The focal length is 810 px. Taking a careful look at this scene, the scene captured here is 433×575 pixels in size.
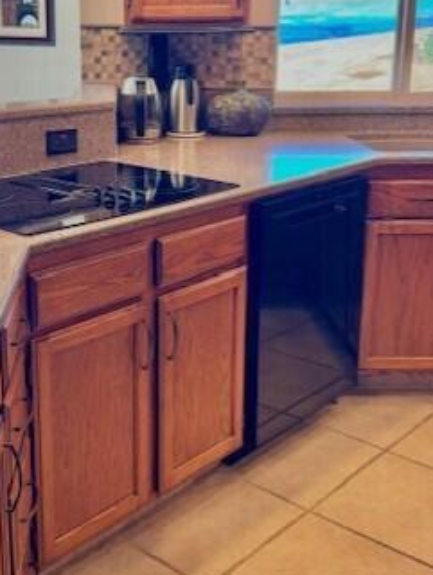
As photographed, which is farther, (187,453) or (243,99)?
(243,99)

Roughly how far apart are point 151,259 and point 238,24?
1.26 m

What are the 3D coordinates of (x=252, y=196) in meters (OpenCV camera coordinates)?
(0.10, -0.27, 2.38)

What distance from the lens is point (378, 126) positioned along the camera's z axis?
3507 millimetres

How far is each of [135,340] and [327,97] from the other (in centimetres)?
186

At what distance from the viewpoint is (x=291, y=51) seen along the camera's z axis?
11.4ft

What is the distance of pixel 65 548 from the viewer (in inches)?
80.4

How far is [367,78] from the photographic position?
3570 millimetres

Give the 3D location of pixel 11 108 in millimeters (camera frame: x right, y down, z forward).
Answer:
(-619, -541, 2382)

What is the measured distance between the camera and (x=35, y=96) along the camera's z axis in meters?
4.67

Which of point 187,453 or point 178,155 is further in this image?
point 178,155

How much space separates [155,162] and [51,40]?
2.25 m

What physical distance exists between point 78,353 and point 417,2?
7.86 feet

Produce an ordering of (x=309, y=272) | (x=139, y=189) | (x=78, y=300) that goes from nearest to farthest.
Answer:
(x=78, y=300) < (x=139, y=189) < (x=309, y=272)

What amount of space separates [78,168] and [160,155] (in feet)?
1.17

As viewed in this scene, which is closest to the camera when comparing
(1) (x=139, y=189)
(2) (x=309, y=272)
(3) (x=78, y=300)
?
(3) (x=78, y=300)

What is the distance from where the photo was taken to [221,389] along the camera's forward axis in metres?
2.45

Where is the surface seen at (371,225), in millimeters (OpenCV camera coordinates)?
(552, -226, 2949)

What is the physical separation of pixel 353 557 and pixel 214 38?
6.73ft

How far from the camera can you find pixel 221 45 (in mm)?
3279

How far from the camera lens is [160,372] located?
7.24 ft

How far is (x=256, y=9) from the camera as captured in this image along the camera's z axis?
3.26m
